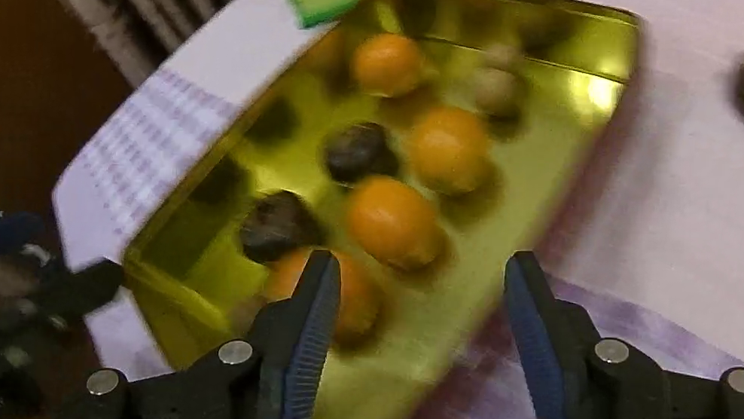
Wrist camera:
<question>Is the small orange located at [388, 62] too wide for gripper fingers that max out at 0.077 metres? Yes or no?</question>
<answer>No.</answer>
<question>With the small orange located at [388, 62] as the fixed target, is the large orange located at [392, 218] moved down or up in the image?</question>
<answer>Up.</answer>
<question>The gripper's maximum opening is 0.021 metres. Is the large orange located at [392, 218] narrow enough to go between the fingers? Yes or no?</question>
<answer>No.</answer>
